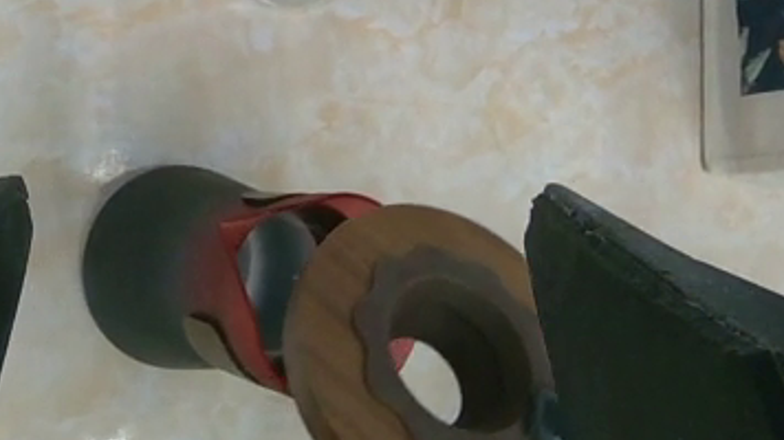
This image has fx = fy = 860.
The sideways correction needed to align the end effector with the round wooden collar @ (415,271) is 4.2 cm right.
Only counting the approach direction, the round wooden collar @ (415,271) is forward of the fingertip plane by 4.2 cm.
